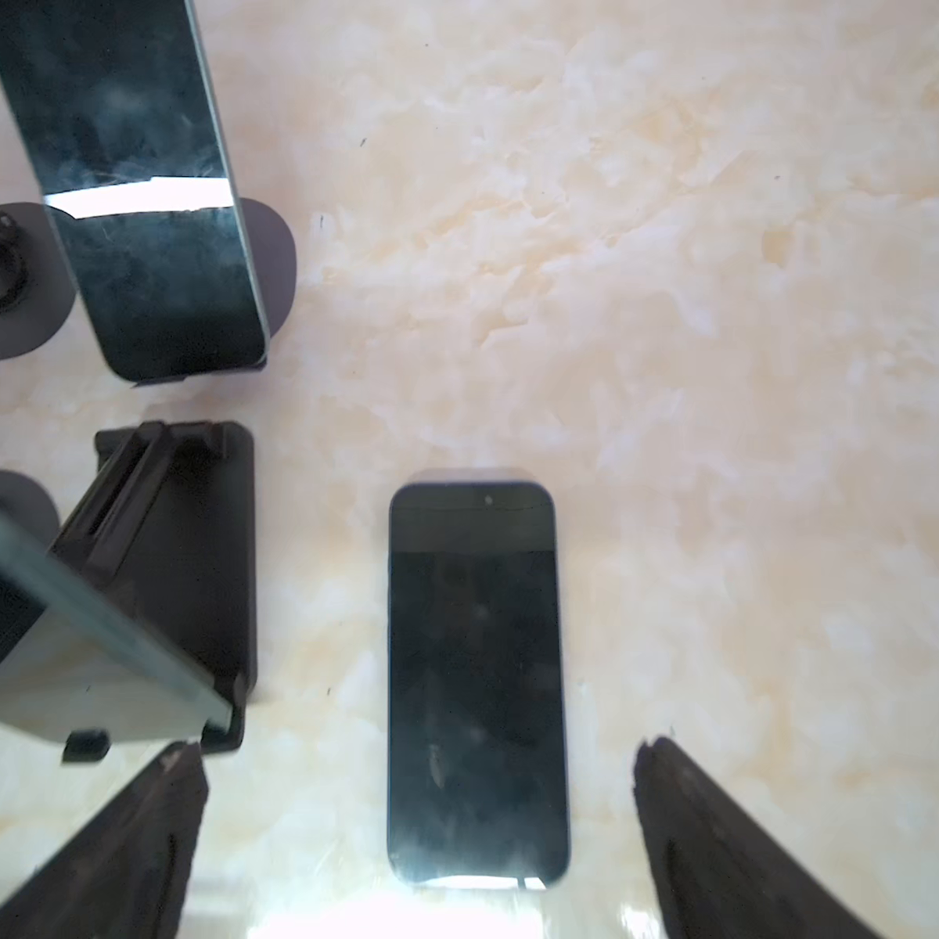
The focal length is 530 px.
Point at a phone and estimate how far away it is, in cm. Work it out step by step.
Location: (473, 691)
Opposite edges: (388, 684), (562, 684)
Apparent size = 562 - 388 = 174 px
Real size ~ 7.0 cm
Depth = focal length * real size / apparent size = 530 * 7.0 / 174 = 21.3 cm
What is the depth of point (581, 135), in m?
0.270
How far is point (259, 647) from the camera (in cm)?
23.0
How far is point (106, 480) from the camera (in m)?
0.200
